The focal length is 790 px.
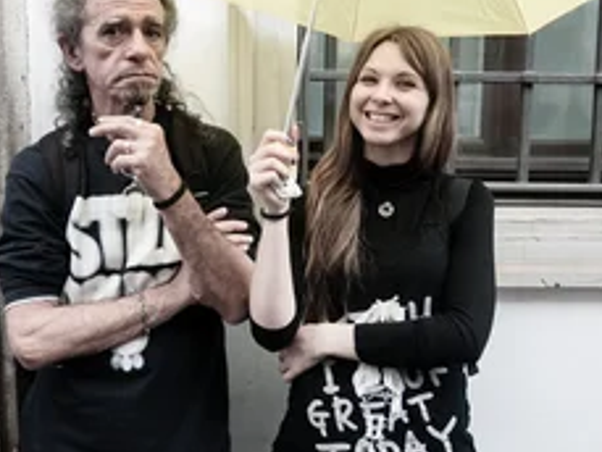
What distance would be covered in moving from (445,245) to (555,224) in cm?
97

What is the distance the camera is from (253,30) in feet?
7.65

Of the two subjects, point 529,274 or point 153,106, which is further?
point 529,274

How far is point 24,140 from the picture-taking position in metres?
2.28

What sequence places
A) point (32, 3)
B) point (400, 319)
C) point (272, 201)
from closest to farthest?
point (272, 201) < point (400, 319) < point (32, 3)

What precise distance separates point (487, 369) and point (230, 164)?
1241 mm

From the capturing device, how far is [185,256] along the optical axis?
162 centimetres

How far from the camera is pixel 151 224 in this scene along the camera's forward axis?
1767 mm

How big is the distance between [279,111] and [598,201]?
1.19 m

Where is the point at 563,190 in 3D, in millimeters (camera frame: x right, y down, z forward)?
(899, -127, 2754)

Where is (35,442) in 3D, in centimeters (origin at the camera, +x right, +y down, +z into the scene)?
(-62, 50, 186)

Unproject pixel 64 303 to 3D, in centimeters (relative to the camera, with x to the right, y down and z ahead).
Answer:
(-53, 17, 177)

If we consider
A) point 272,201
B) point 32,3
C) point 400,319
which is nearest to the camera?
point 272,201

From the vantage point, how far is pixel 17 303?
1690 millimetres

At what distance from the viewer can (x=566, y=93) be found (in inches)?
110

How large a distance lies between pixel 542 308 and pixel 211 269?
4.40ft

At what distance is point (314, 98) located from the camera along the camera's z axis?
8.66ft

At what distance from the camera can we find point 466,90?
278cm

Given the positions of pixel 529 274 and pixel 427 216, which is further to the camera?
pixel 529 274

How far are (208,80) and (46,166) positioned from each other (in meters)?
0.77

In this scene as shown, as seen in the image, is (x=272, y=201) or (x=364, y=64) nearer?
(x=272, y=201)

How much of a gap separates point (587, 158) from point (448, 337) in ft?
4.69

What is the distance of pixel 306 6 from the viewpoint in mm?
1649
